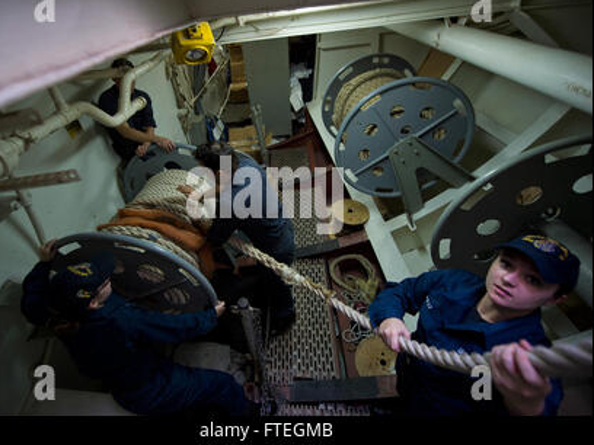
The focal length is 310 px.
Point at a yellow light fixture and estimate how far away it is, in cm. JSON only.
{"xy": [192, 44], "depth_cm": 159.0}
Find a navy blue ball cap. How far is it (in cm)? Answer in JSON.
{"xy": [548, 258], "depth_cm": 88.0}
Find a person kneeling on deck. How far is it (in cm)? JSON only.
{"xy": [128, 341], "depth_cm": 152.3}
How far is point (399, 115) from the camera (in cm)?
219.9
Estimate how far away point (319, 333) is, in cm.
229.7
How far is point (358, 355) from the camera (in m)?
2.132
